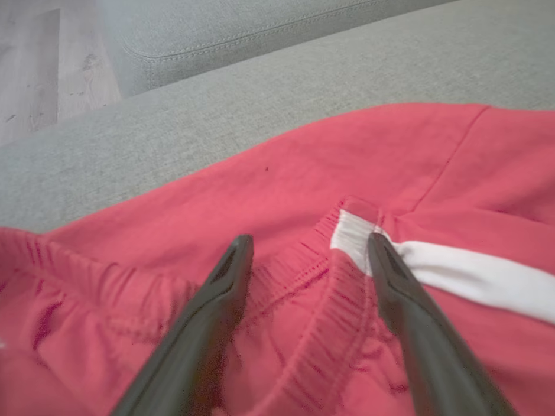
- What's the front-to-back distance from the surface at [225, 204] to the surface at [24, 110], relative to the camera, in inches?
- 34 inches
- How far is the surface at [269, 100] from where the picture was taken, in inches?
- 7 inches
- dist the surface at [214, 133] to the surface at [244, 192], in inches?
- 2 inches
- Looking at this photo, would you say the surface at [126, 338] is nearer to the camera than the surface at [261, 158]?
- yes
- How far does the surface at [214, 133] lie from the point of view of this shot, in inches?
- 7 inches
